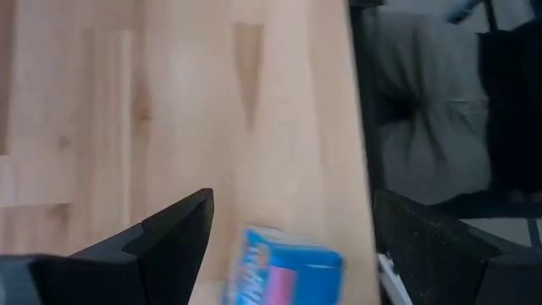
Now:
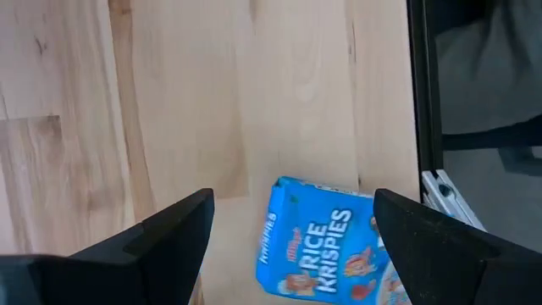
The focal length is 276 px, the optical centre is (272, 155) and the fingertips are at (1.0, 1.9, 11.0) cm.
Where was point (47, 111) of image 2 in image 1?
[59, 199]
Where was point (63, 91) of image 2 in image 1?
[77, 182]
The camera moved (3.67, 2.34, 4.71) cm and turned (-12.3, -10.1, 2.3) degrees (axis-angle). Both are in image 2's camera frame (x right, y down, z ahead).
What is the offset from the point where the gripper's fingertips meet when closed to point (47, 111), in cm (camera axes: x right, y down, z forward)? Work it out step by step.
Match in image 1: (59, 199)
Lens distortion: small
With the camera's turn undone = (59, 199) rotated by (12.3, 10.1, -2.3) degrees = (131, 144)
Shift in x = 131 − 47 = 84 px
Pixels from centre = 131 − 272 = -141 px
Depth = (focal length × move right − pixels from centre × move ahead) ÷ shift = (276 × 3.67 − (-141) × 4.71) ÷ 84 = (1012.92 − (-664.11)) ÷ 84 = 1677.03 ÷ 84 = 20.0 cm
Right of the camera ≈ -16.7 cm
Down from the camera ≈ -3.2 cm
From the fingertips = (right, down, depth) − fingertips = (-16.7, -3.2, 20.0) − (1.0, 1.9, 11.0) = (-17.7, -5.1, 9.0) cm
Would closing now pinch that exact spot? no
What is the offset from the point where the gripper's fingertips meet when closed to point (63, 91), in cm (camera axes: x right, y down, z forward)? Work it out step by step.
Match in image 1: (77, 182)
Lens distortion: small
With the camera's turn undone = (77, 182) rotated by (12.3, 10.1, -2.3) degrees = (143, 129)
Shift in x = 143 − 63 = 80 px
Pixels from centre = 143 − 272 = -129 px
Depth = (focal length × move right − pixels from centre × move ahead) ÷ shift = (276 × 3.67 − (-129) × 4.71) ÷ 80 = (1012.92 − (-607.59)) ÷ 80 = 1620.51 ÷ 80 = 20.3 cm
Right of the camera ≈ -15.7 cm
Down from the camera ≈ -4.7 cm
From the fingertips = (right, down, depth) − fingertips = (-15.7, -4.7, 20.3) − (1.0, 1.9, 11.0) = (-16.7, -6.6, 9.3) cm
Would closing now pinch that exact spot? no
